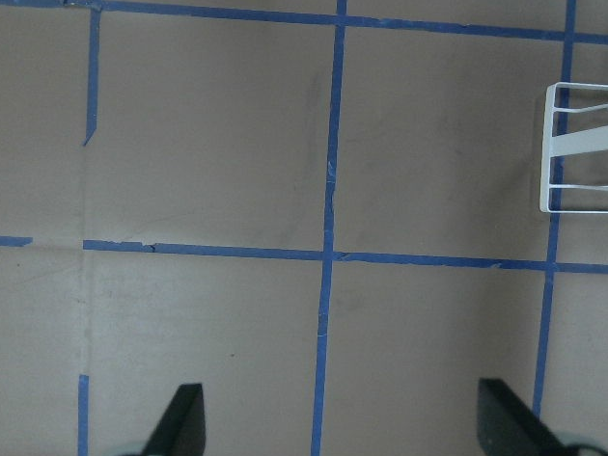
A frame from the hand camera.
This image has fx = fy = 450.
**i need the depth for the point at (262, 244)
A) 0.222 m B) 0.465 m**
B

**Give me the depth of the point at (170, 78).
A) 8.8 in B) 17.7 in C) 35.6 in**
B

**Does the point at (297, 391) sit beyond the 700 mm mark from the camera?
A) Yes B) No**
B

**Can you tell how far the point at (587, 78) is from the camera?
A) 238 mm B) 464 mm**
B

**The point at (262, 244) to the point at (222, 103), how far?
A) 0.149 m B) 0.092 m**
A

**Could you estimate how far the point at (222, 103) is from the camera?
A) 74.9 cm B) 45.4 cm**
B

